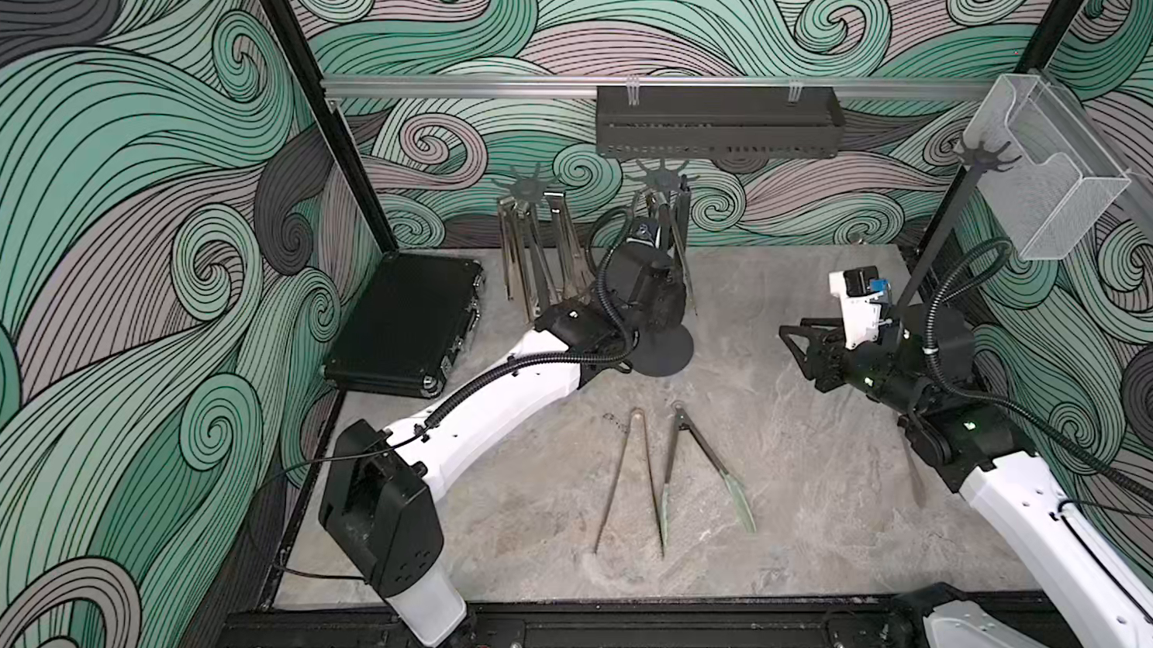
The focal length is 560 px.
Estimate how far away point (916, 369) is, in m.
0.569
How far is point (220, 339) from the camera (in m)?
0.775
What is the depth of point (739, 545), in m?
0.845
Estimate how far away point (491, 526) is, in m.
0.862
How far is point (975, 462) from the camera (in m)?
0.505
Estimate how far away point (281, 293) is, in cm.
90.4
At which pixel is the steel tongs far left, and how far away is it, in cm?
(514, 210), 73.2 cm
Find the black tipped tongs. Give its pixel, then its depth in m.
(682, 196), 0.782 m
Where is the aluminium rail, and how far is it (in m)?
(336, 90), 0.965 m
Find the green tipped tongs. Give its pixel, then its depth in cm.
(680, 418), 96.4 cm
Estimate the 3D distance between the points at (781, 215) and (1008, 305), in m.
0.453
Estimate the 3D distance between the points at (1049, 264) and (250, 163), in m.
1.259
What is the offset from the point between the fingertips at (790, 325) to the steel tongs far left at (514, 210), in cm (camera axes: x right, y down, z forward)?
-36.3, -15.0, -1.5
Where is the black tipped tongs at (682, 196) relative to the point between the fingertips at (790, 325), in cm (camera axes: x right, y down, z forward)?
-14.0, -17.7, 3.6
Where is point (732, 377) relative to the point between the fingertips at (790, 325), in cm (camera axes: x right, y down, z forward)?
-2.9, 11.0, 27.7
